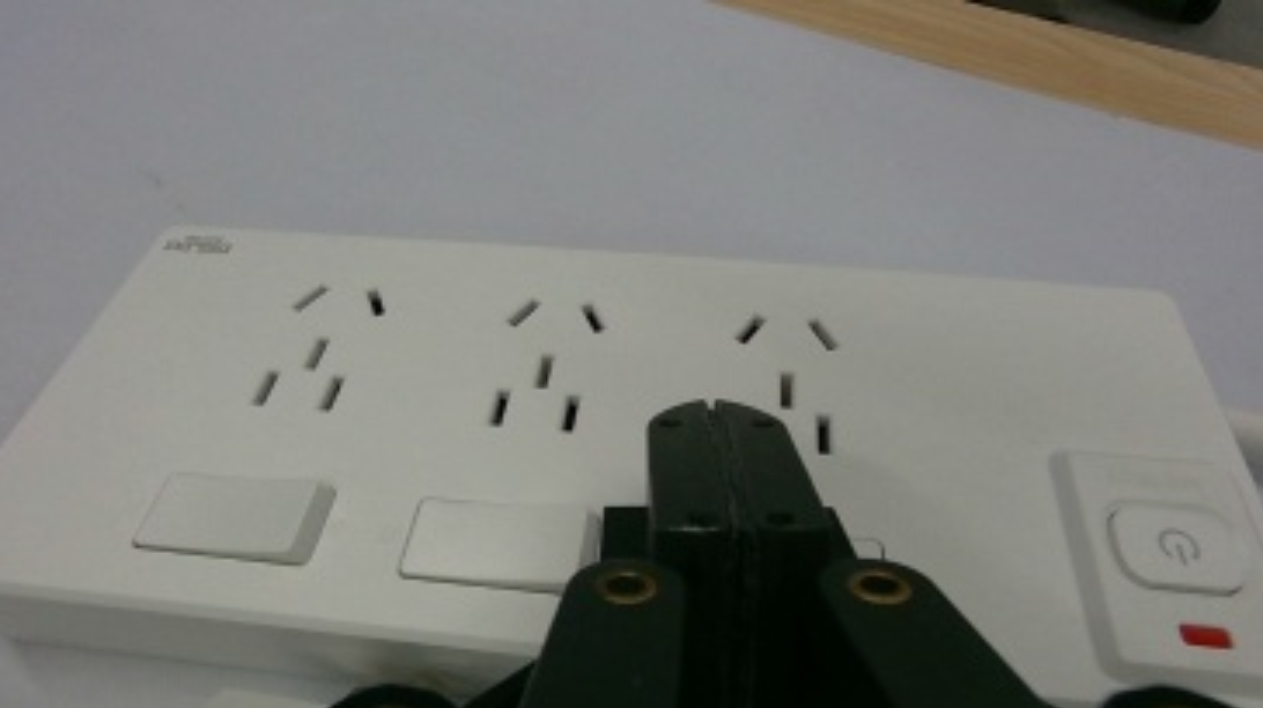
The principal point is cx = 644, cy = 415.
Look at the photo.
(1) If the camera's axes are x right, y down, z forward, what are the coordinates of the power button relative to the camera, in inches?
Solution: (3.1, 0.8, 4.4)
(2) so where's the power strip relative to the camera? x, y, z please, in inches, axes x right, y down, z forward.
Solution: (-2.2, 0.3, 5.0)
